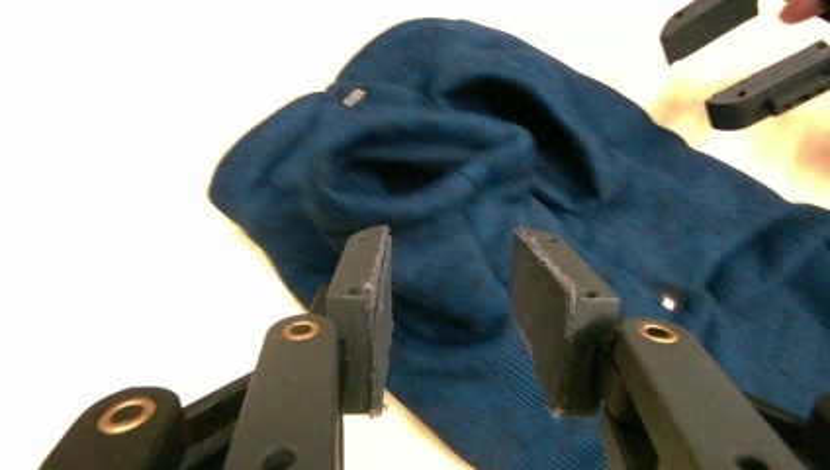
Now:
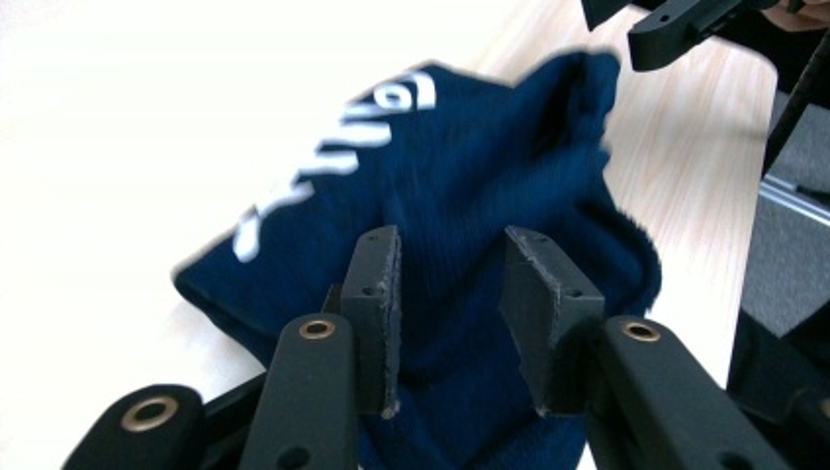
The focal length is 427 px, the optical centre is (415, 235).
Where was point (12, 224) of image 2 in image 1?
[148, 235]
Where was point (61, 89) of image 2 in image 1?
[197, 60]
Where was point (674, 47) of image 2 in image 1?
moved
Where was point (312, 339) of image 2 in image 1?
on the gripper
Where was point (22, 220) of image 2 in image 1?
[158, 231]
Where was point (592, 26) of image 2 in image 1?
moved
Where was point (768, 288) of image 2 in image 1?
out of view
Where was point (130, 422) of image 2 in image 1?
on the gripper
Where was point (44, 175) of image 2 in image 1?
[181, 173]
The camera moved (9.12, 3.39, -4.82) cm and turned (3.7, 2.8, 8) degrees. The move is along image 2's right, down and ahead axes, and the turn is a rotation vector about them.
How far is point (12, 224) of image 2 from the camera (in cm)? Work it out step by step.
Match in image 1: (148, 235)
Lens distortion: small
With the camera's turn undone = (148, 235) rotated by (-3.7, -2.8, -8) degrees = (121, 303)
Disparity in x = 121 − 12 = 109 px
Pixels from centre = 121 − 415 = -294 px
Depth = (focal length × move right − pixels from centre × move ahead) ÷ disparity = (427 × 9.12 − (-294) × (-4.82)) ÷ 109 = (3894.24 − 1417.08) ÷ 109 = 2477.16 ÷ 109 = 22.7 cm
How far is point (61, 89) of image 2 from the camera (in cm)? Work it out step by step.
Match in image 1: (197, 60)
Lens distortion: small
With the camera's turn undone = (197, 60) rotated by (-3.7, -2.8, -8) degrees = (154, 120)
Disparity in x = 154 − 61 = 93 px
Pixels from centre = 154 − 415 = -261 px
Depth = (focal length × move right − pixels from centre × move ahead) ÷ disparity = (427 × 9.12 − (-261) × (-4.82)) ÷ 93 = (3894.24 − 1258.02) ÷ 93 = 2636.22 ÷ 93 = 28.3 cm
